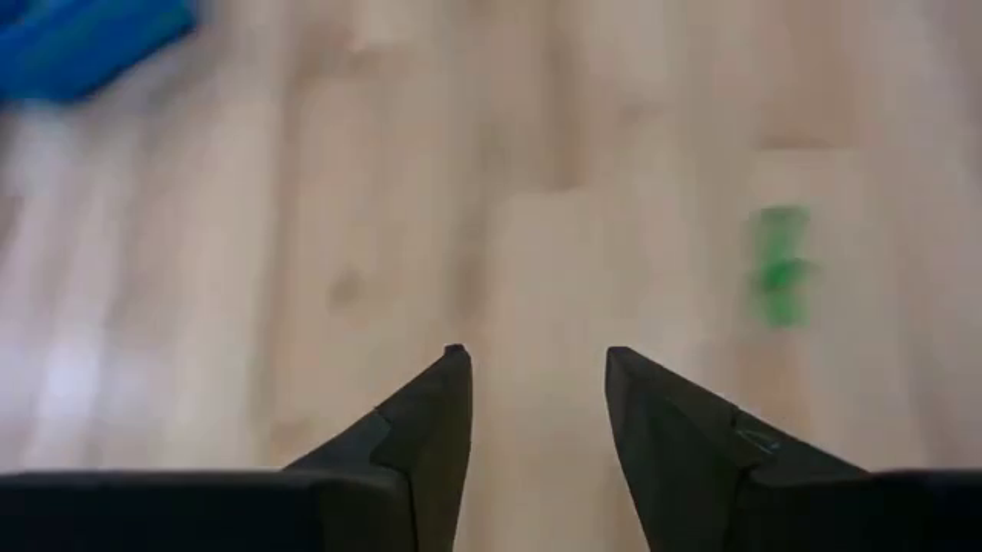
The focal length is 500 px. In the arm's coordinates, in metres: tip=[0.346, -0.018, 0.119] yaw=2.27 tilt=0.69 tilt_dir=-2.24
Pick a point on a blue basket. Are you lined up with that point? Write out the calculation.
Blue basket: at (72, 40)
Going straight down, the gripper lands at: (565, 409)
Gap right in the picture ~ -0.286 m
Gap up in the picture ~ 0.218 m
Picture right, in the arm's axes = (cos(yaw), sin(yaw)) = (cos(2.27), sin(2.27)) = (-0.644, 0.765)
Picture up, in the arm's axes = (-sin(yaw), cos(yaw)) = (-0.765, -0.644)
Move = gap right * picture right + gap up * picture up = -0.286 * (-0.644, 0.765) + 0.218 * (-0.765, -0.644) = (0.017, -0.359) m
Goal = tip + move = (0.346, -0.018) + (0.017, -0.359) = (0.363, -0.377) m
Distance to move = sqrt(0.017**2 + (-0.359)**2) = 0.359 m
Lined up (within 0.02 m)? 0.359 >= 0.02, so no
